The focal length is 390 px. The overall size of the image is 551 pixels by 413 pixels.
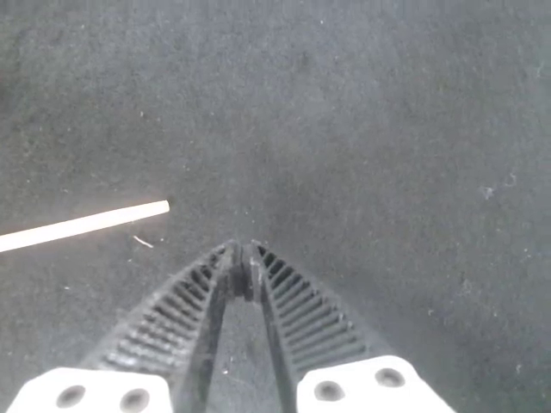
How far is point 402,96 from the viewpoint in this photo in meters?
0.15

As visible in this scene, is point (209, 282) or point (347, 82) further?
point (347, 82)

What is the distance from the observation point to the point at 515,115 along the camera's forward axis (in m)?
0.15

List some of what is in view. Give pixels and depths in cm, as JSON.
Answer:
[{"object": "single chopstick", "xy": [85, 222], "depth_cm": 15.4}]

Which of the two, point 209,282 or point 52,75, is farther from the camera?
point 52,75

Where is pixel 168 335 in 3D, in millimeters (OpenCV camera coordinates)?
(-23, 31, 90)

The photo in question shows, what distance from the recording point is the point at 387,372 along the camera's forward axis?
8.1 centimetres

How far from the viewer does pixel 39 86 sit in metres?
0.16

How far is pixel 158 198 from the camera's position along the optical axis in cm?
15.4

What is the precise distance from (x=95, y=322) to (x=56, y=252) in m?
0.03

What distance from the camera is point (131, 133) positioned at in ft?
0.51

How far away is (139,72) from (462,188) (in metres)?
0.14

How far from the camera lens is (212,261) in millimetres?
123

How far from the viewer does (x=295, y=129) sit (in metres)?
0.15

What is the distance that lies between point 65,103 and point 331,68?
107mm

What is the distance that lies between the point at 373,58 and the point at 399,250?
76mm

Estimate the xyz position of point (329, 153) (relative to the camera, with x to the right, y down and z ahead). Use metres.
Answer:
(0.023, -0.019, 0.154)
